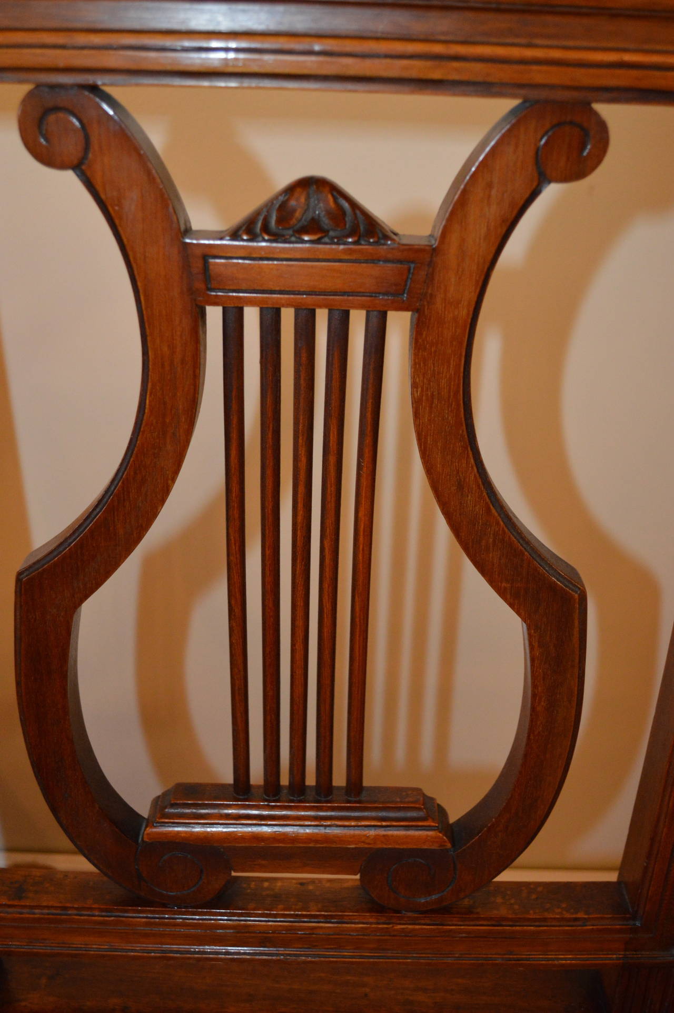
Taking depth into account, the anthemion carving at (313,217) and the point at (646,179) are 0.305 metres apart.
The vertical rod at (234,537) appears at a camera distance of 0.657 metres.
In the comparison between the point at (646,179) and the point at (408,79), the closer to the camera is the point at (408,79).
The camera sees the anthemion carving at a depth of 0.588 metres.
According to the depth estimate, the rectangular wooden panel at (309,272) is 0.595 metres from the camera.
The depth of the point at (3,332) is 0.850 metres.
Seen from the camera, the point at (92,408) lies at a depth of 0.871 metres.
